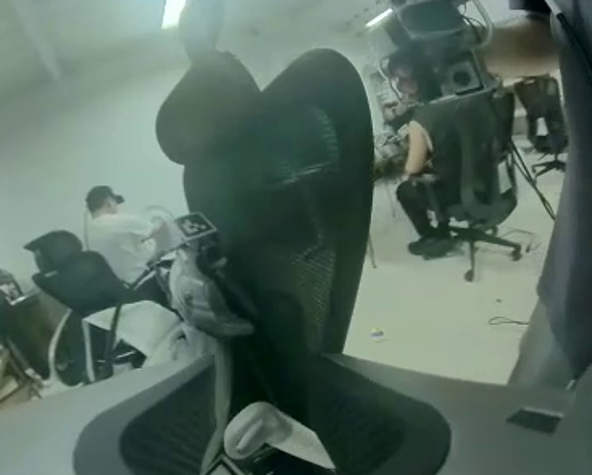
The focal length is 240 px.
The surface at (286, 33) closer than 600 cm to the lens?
yes
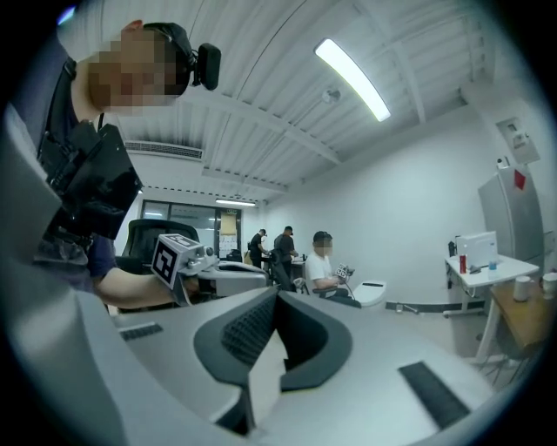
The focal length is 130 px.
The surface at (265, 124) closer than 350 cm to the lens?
yes
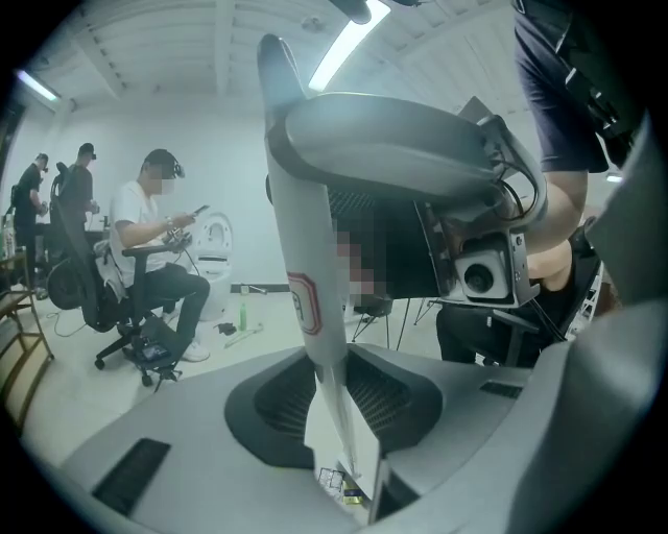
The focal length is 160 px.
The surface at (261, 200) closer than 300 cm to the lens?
yes
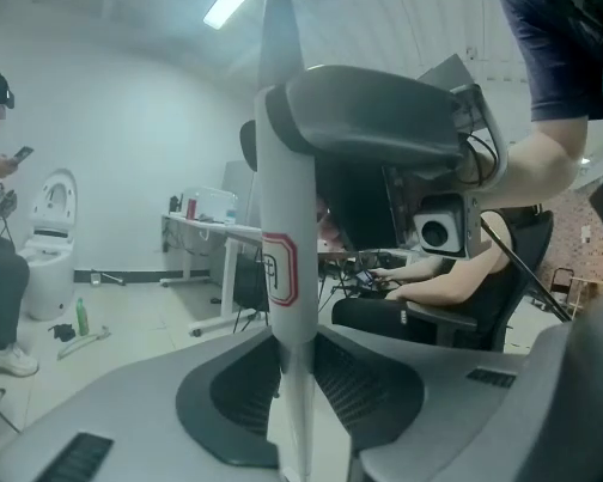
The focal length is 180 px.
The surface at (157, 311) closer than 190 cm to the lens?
yes
